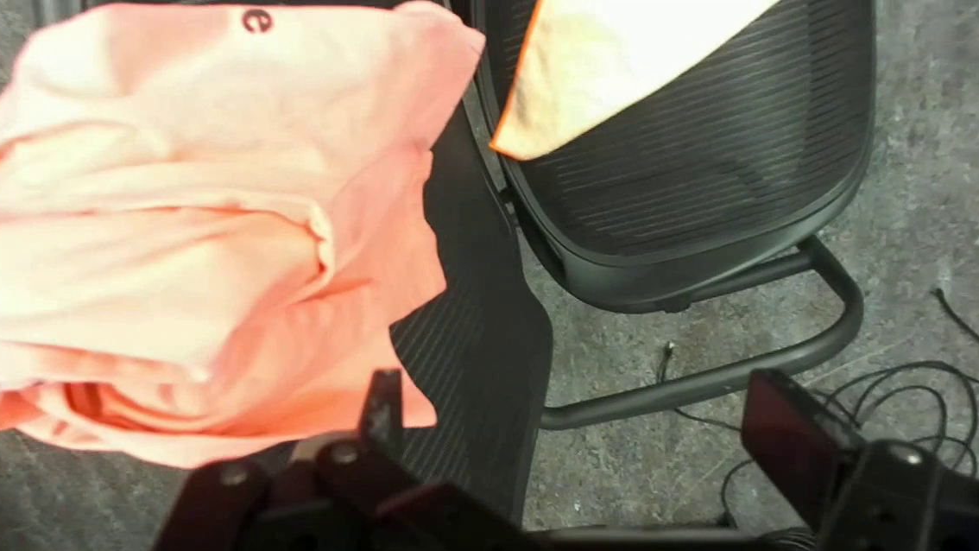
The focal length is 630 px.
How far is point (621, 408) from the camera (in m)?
0.638
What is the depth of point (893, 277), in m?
1.320
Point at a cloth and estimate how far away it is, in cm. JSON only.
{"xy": [185, 269], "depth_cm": 22.6}
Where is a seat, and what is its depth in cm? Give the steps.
Location: (668, 205)
Edge pixels: (527, 239), (859, 182)
Apparent size = √((859 − 527)² + (239 − 182)²) = 337 px
Actual size ≈ 40.9 cm
Depth = focal length × actual size ÷ apparent size = 630 × 40.9 ÷ 337 = 76.5 cm
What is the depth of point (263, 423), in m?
0.326
